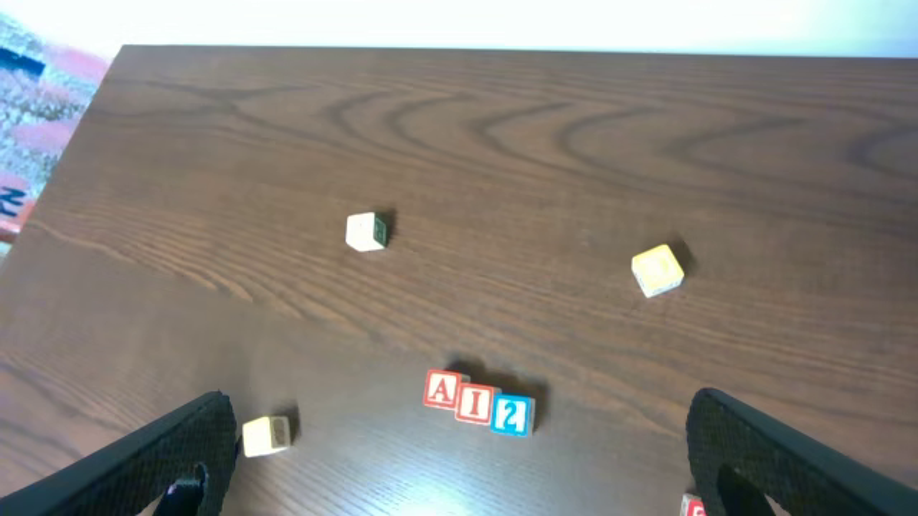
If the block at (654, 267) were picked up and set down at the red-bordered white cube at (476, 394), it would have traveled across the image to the left.
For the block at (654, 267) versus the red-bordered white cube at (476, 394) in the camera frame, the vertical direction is up.
